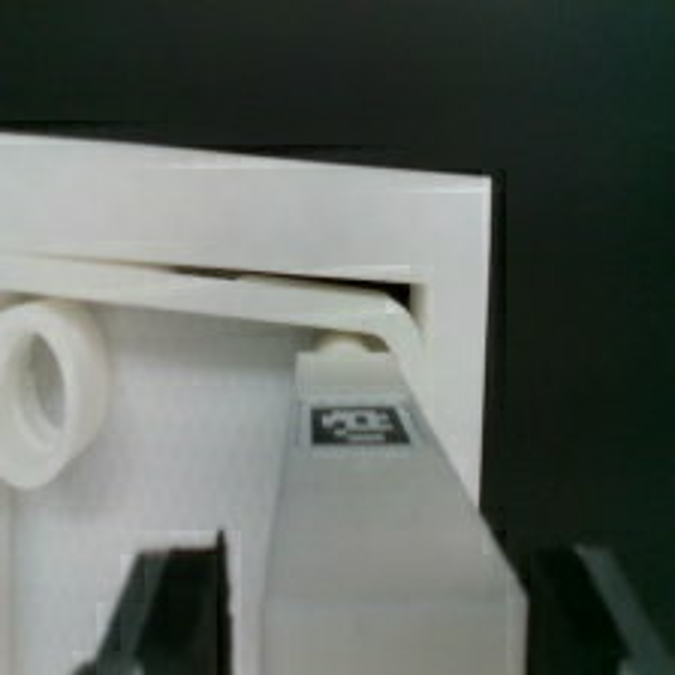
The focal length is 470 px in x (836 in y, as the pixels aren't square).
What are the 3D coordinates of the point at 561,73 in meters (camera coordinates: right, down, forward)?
(0.082, -0.055, 0.179)

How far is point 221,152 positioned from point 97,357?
0.059m

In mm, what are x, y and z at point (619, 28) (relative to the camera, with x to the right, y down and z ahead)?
(104, -64, 179)

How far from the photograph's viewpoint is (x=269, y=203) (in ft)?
0.499

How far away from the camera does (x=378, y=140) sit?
17.8 cm

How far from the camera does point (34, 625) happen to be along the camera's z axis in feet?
0.598

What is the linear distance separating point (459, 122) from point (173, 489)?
0.134 metres

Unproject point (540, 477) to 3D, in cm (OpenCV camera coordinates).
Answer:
(7.8, 3.2, 18.9)

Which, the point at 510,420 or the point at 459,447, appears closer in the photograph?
the point at 459,447

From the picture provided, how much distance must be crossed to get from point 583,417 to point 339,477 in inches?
5.70

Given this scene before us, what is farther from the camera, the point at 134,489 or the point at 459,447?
the point at 134,489

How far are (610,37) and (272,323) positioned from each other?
0.461 ft

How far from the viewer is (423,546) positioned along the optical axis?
0.069m

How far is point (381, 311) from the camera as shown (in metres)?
0.156

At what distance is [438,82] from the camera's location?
17.8 centimetres

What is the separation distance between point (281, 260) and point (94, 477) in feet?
0.294

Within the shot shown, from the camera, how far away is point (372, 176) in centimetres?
15.3

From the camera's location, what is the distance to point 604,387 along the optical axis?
0.188 metres

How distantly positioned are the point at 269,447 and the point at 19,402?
0.086 metres

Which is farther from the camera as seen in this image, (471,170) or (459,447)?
(471,170)

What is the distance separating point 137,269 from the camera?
0.498 ft
